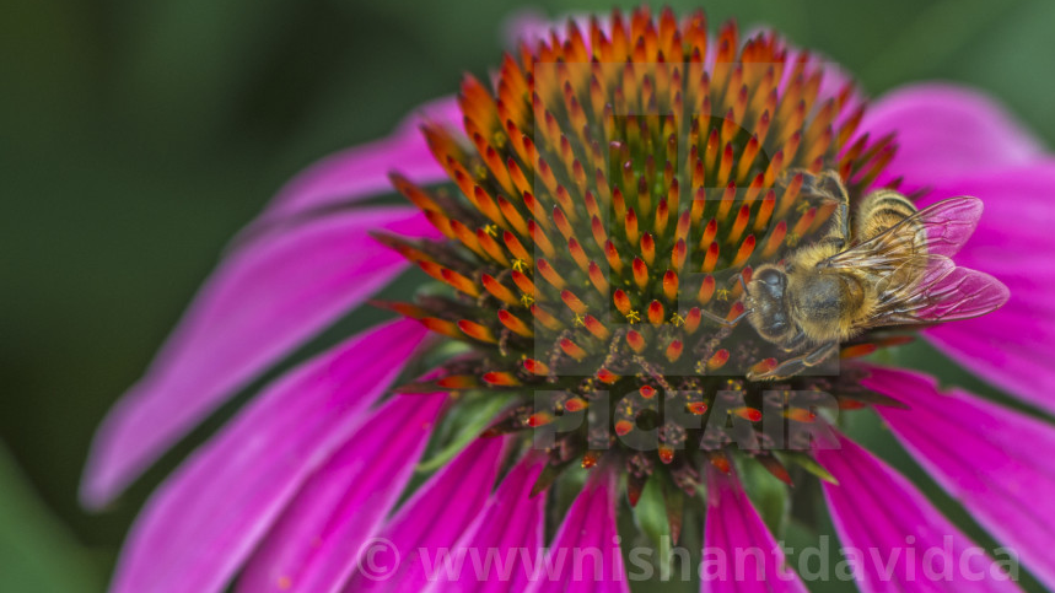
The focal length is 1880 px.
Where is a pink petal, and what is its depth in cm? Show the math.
Position in the image: (247, 330)
Edges: (81, 490), (409, 208)
Size in pixels = sqrt((409 - 81)^2 + (490 - 208)^2) = 433 px
Real size ≈ 2.5 cm
Distance from the camera = focal length * real size / size in pixels = 1880 * 2.5 / 433 = 10.9 cm
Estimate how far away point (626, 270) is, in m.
0.096
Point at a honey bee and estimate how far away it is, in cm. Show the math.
Position in the image: (867, 276)
Edges: (743, 317), (983, 213)
Size in pixels = sqrt((983 - 743)^2 + (317 - 213)^2) = 262 px
Real size ≈ 1.3 cm
Distance from the camera = focal length * real size / size in pixels = 1880 * 1.3 / 262 = 9.3 cm
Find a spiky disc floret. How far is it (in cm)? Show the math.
Position in the image: (629, 236)
Edges: (538, 442), (728, 26)
Size in pixels = sqrt((728 - 538)^2 + (442 - 26)^2) = 457 px
Real size ≈ 2.4 cm
Distance from the camera = focal length * real size / size in pixels = 1880 * 2.4 / 457 = 9.9 cm
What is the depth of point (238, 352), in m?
0.106
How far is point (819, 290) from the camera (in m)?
0.091
